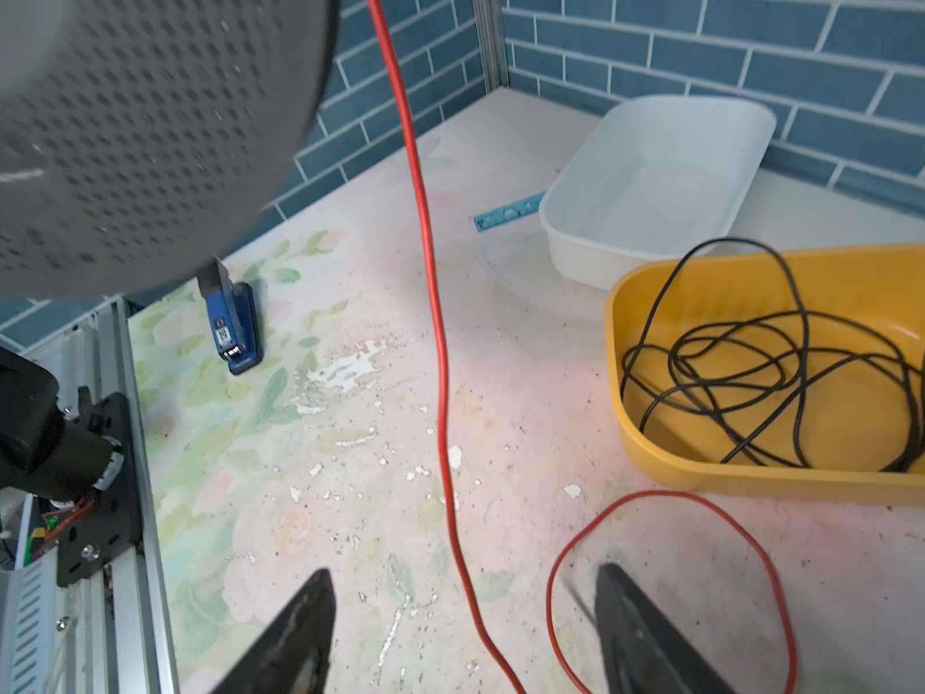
<question>fingertips to the yellow tub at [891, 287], forward component along the gripper's axis only? (in cm)</question>
<answer>21.2 cm</answer>
<question>How far apart sideways are the gripper tips and the yellow tub, and in what direction? (in cm)</question>
<answer>Right 31.6 cm</answer>
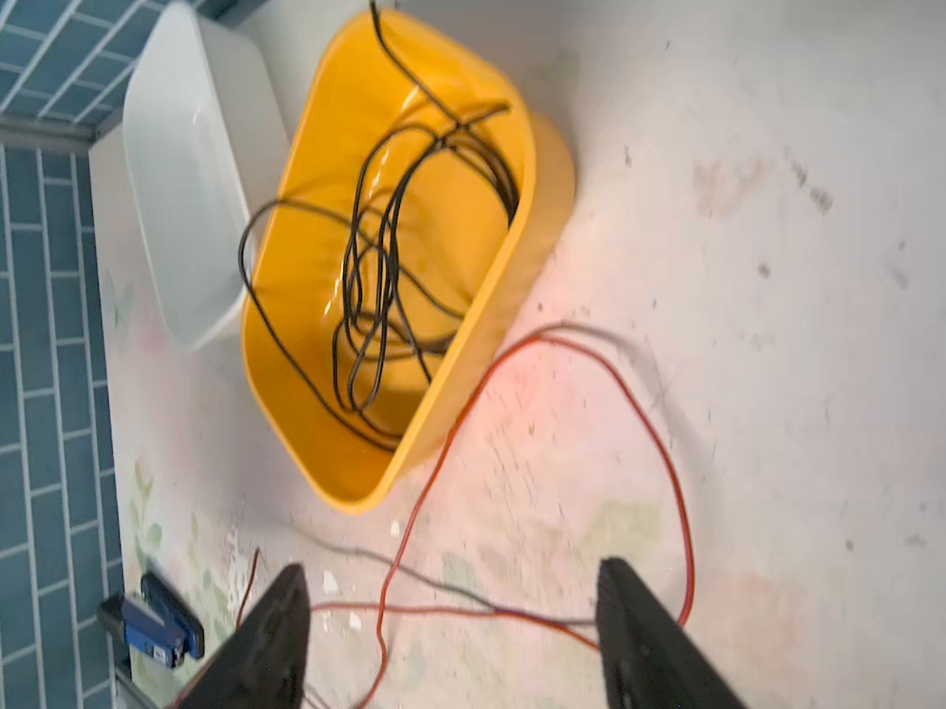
<question>fingertips to the yellow tub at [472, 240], forward component along the gripper's axis only? (in cm)</question>
<answer>22.6 cm</answer>
<question>How far apart sideways are the gripper tips and the yellow tub, and in what direction? (in cm)</question>
<answer>Right 1.9 cm</answer>
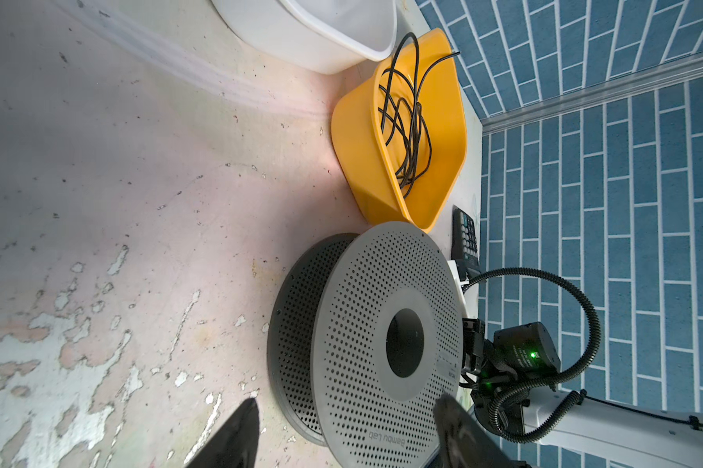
<question>fingertips to the yellow bin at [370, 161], forward component along the gripper's axis only? (in cm)</question>
<answer>19.8 cm</answer>
<question>How far apart sideways are the gripper tips and the yellow bin, and in what direction? (in cm)</question>
<answer>Right 2.6 cm</answer>
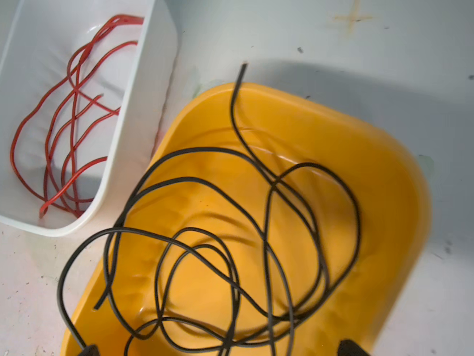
<question>fingertips to the white tub at [59, 17], forward component along the gripper's axis only? (in cm)</question>
<answer>29.0 cm</answer>
<question>How far apart sideways are the gripper tips and the white tub at [59, 17], and in what direction? (in cm)</question>
<answer>Left 17.8 cm</answer>
